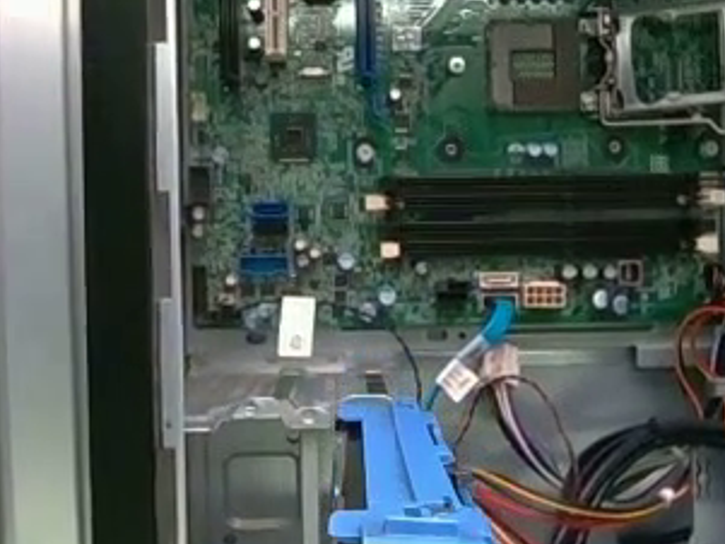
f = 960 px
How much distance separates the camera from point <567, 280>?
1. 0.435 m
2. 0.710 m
1. 0.435 m
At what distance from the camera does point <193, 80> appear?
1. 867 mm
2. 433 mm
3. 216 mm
2. 433 mm
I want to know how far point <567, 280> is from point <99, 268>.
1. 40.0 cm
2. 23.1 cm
2. 23.1 cm
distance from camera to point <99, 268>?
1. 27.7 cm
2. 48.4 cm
1. 27.7 cm
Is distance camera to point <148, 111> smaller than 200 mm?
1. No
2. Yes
1. No
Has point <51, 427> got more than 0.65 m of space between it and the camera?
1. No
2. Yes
1. No
